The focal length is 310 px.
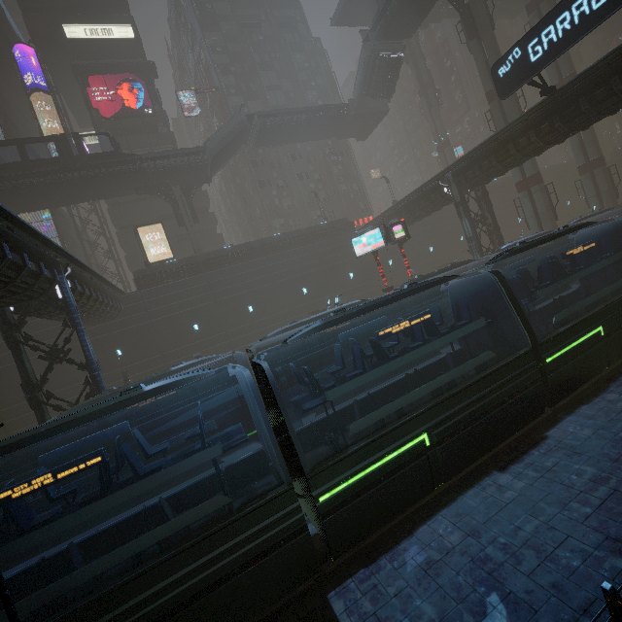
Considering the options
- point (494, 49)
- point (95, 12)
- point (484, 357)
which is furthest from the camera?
point (95, 12)

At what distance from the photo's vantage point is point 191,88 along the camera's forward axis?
1651 inches

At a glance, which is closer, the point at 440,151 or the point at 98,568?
the point at 98,568

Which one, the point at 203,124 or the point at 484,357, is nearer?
the point at 484,357

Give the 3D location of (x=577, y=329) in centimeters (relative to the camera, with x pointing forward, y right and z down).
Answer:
(1062, 911, 65)

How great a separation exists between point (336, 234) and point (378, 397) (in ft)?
91.6

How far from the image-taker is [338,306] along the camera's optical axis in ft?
53.5

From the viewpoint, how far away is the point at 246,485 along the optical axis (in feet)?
29.2

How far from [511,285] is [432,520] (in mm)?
7367

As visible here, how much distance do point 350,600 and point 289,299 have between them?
2784 centimetres

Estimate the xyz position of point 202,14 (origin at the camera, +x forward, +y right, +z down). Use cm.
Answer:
(4275, -1490, -4081)

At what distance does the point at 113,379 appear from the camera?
26.7 m

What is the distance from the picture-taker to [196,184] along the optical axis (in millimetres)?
34406

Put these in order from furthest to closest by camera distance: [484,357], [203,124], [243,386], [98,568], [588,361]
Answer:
[203,124], [588,361], [484,357], [243,386], [98,568]

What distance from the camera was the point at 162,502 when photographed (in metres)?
7.62

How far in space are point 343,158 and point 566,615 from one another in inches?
2119

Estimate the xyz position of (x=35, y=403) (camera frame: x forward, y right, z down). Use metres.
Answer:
(14.33, -12.69, 4.28)

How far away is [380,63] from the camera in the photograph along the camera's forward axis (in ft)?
110

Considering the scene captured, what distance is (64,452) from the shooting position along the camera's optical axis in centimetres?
743

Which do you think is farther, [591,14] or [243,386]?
[591,14]

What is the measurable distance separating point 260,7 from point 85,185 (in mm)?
42415

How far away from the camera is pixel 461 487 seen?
317 inches

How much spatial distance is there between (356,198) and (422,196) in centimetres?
2212
